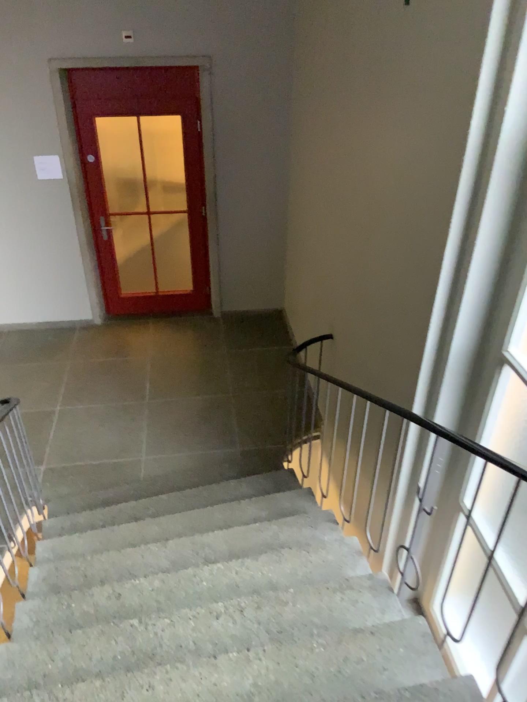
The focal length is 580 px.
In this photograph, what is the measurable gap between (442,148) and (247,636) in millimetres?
2022

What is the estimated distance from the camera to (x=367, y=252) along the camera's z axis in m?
3.28

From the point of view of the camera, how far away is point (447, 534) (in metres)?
2.91

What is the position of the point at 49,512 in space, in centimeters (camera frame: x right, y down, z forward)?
(-135, 107, 370)

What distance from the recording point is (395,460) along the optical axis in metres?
2.69

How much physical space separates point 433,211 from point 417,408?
86 cm

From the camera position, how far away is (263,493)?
145 inches

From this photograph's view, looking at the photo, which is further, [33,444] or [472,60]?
[33,444]

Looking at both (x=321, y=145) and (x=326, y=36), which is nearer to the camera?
(x=326, y=36)

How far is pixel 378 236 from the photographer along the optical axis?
10.1 feet

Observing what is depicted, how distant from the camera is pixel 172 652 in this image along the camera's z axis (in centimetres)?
218

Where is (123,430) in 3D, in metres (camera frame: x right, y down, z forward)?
(-1.11, 0.70, 4.66)

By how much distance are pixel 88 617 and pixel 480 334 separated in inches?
80.2

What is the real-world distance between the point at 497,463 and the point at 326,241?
238 cm

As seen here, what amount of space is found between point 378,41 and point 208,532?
2647 mm

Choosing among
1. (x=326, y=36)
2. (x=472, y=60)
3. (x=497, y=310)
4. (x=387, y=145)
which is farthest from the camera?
(x=326, y=36)

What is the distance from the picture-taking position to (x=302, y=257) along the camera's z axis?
4.97m

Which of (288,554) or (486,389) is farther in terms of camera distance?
(288,554)

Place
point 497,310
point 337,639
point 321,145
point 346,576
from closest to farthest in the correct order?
point 337,639 < point 497,310 < point 346,576 < point 321,145

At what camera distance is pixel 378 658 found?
2066mm

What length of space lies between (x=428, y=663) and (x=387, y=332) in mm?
1570

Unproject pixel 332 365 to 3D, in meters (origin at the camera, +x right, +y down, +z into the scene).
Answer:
(0.50, 0.15, 4.18)

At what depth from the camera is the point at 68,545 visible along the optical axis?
322cm
